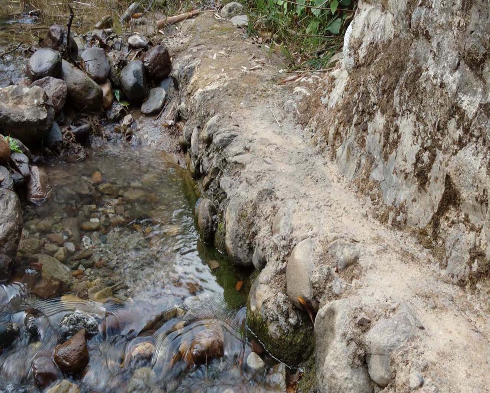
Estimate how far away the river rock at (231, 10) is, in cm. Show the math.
Endpoints: (219, 13), (242, 5)
Real size ≈ 34.4 cm
Size in pixels = √((242 - 219)² + (13 - 5)²) = 24 px
Focal length ≈ 460 px
Distance = focal length · real size / size in pixels = 460 · 34.4 / 24 = 659.3 cm
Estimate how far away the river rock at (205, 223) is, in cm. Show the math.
Endpoints: (205, 198), (205, 243)
Real size ≈ 37.7 cm
Size in pixels = 243 - 198 = 45 px
Distance = focal length · real size / size in pixels = 460 · 37.7 / 45 = 385.4 cm
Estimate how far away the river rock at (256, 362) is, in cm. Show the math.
Endpoints: (247, 355), (262, 368)
Real size ≈ 12.0 cm
Size in pixels = √((262 - 247)² + (368 - 355)²) = 20 px
Distance = focal length · real size / size in pixels = 460 · 12.0 / 20 = 276.0 cm
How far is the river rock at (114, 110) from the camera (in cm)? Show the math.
Endpoints: (115, 101), (115, 122)
Real size ≈ 25.7 cm
Size in pixels = 122 - 101 = 21 px
Distance = focal length · real size / size in pixels = 460 · 25.7 / 21 = 563.0 cm
